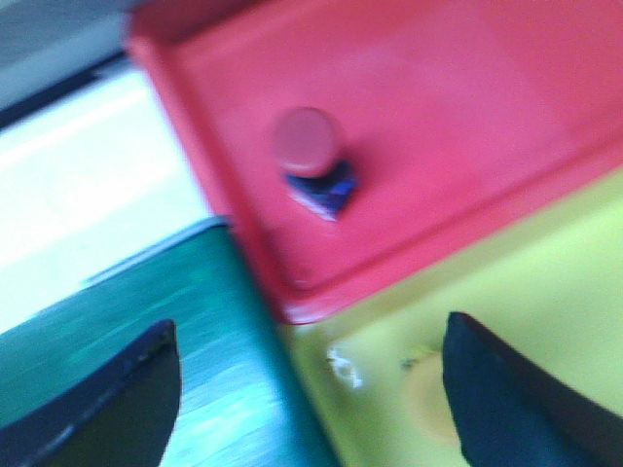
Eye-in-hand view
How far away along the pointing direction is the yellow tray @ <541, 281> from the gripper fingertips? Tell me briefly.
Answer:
Looking down the gripper's axis, the fingertips are behind the yellow tray @ <541, 281> by 0.156 m.
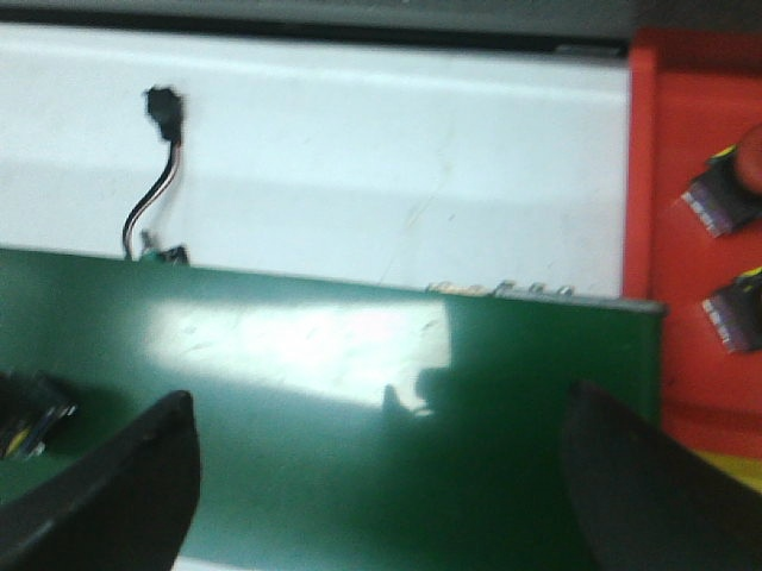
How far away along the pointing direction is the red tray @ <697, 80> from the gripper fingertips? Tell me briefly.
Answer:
Looking down the gripper's axis, the fingertips are behind the red tray @ <697, 80> by 0.282 m.
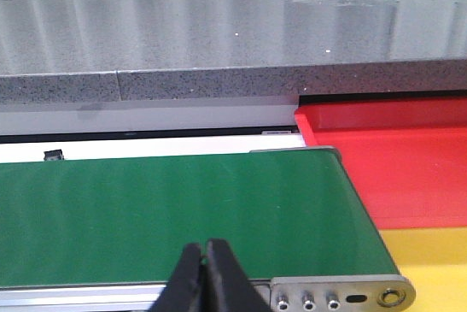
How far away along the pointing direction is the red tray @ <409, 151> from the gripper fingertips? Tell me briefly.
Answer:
Looking down the gripper's axis, the fingertips are behind the red tray @ <409, 151> by 0.362 m.
